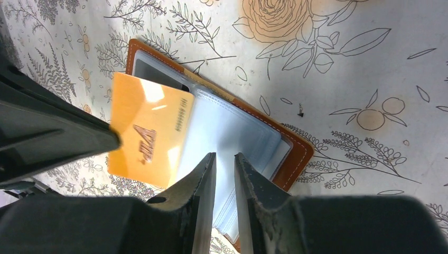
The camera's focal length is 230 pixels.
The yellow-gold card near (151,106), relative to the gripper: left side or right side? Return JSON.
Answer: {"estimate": "left"}
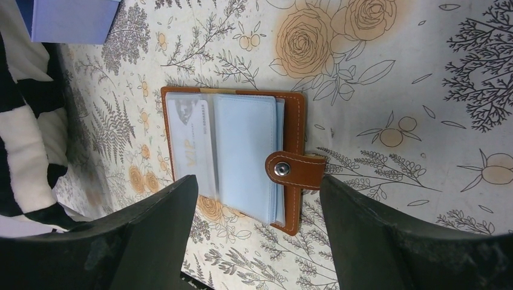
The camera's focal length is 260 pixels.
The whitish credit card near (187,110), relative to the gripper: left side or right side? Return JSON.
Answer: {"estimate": "left"}
